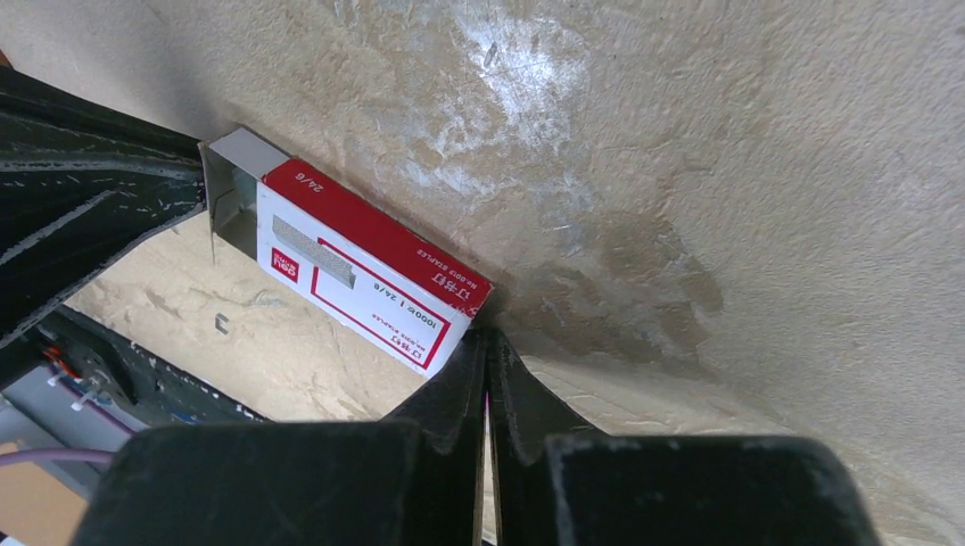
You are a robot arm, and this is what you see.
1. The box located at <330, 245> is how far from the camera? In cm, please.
~13.2 centimetres.
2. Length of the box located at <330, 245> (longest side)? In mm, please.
~85 millimetres.
